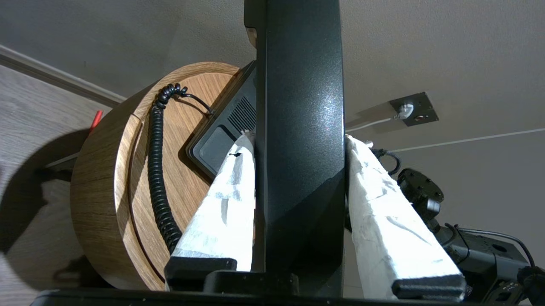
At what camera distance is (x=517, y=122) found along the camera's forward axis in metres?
0.767

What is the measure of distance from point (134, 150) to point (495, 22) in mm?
604

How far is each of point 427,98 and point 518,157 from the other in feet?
1.045

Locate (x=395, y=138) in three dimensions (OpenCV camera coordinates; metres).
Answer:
(0.406, -0.058, 0.937)

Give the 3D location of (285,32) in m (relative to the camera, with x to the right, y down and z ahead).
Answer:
(0.005, -0.047, 0.107)

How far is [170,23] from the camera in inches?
19.34

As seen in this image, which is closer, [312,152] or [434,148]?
[312,152]

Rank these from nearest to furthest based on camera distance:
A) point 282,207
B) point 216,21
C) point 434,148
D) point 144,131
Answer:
1. point 282,207
2. point 144,131
3. point 216,21
4. point 434,148

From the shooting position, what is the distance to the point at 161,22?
48.9 centimetres

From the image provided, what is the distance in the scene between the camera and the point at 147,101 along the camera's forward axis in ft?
1.153

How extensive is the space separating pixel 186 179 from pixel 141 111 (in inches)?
3.96

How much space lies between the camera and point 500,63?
1.869ft

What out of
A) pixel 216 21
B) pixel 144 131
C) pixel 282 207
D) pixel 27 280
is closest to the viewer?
pixel 282 207

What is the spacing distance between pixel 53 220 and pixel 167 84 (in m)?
0.619

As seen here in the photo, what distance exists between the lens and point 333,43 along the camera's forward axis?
109 mm

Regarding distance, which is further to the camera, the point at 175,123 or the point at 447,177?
the point at 447,177

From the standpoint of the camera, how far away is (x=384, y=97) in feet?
2.380

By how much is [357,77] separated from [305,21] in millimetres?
585

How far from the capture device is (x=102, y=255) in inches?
13.07

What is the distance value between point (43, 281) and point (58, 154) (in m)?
0.327

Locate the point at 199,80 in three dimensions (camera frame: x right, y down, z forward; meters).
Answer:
(-0.109, -0.112, 0.413)

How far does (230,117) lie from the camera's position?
16.21 inches

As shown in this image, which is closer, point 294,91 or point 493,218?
point 294,91
